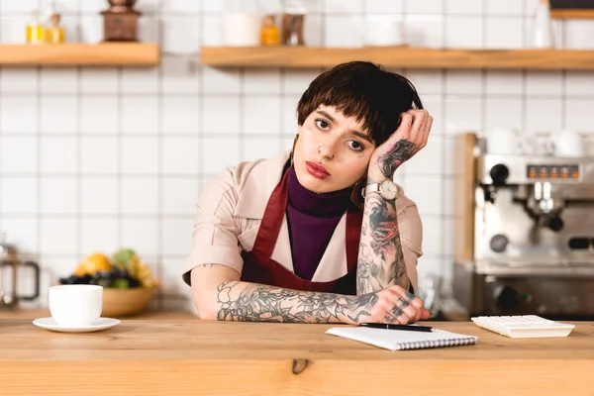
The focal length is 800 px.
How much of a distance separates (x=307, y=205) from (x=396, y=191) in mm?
212

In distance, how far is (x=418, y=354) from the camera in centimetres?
111

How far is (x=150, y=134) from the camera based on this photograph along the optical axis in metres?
2.98

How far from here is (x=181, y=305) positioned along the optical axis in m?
2.97

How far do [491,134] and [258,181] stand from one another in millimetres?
1119

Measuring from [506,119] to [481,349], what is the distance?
198 cm

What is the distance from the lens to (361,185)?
6.10 feet

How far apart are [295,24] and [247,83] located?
290mm

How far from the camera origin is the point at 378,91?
1766mm

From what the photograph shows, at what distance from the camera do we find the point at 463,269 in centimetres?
275

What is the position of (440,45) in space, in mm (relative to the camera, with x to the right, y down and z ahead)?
(535, -572, 2994)

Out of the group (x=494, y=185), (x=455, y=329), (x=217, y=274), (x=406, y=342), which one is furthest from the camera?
(x=494, y=185)

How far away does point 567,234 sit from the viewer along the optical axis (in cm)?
278

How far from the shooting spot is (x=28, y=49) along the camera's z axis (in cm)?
279

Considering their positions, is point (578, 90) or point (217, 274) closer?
point (217, 274)

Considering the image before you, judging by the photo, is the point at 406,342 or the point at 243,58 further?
the point at 243,58

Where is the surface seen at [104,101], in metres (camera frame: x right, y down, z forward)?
(-0.72, -0.36, 2.97)

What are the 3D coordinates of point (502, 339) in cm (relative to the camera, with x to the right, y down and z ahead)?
(32, 22, 126)

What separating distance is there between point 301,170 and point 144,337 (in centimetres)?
66

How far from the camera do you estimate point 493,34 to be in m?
3.00

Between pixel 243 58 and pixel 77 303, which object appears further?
pixel 243 58

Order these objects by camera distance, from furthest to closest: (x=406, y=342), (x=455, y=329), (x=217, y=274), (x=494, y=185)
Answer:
1. (x=494, y=185)
2. (x=217, y=274)
3. (x=455, y=329)
4. (x=406, y=342)

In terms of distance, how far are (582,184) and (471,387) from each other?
180cm
